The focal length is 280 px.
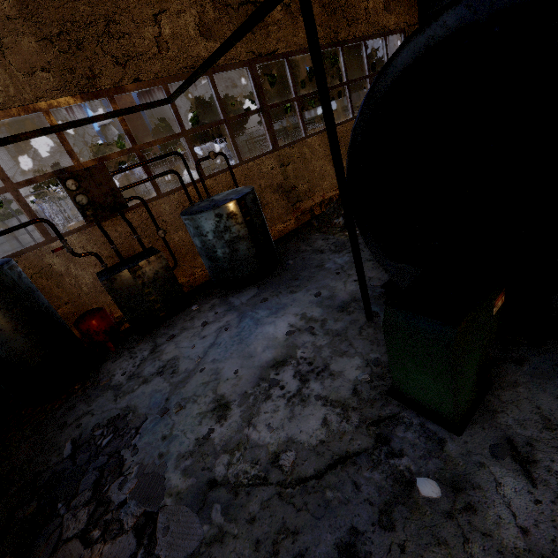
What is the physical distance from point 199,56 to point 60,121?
101937mm

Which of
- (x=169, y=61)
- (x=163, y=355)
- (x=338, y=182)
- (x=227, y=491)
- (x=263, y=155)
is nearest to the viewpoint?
(x=227, y=491)

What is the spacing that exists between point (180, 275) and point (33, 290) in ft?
10.7

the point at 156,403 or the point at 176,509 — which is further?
the point at 156,403

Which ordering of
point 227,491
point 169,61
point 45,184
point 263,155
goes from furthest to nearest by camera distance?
point 45,184 → point 263,155 → point 169,61 → point 227,491

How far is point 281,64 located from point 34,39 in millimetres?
26461

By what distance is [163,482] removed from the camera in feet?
11.4

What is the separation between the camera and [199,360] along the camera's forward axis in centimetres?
532

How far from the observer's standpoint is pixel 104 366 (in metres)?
6.17

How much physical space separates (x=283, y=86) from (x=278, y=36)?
2389 cm

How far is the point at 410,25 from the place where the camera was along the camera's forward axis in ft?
38.1

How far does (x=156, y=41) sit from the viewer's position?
659cm

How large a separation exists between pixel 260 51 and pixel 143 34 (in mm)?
3198

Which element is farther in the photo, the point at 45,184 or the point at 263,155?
the point at 45,184

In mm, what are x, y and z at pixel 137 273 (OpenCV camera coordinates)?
(-3215, -128, 6430)

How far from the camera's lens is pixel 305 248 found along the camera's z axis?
8307 millimetres

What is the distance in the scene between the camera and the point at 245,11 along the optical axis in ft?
25.0

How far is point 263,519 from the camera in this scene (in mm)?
2827

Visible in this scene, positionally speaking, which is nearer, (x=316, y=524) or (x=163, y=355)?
(x=316, y=524)

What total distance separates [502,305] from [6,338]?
7490 mm

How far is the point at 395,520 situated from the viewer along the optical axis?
2510 millimetres

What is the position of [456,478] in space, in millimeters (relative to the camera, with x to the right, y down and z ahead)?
(1655, 1859, 2624)

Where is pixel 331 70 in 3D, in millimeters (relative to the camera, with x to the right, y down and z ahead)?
(3953, -15650, 21130)
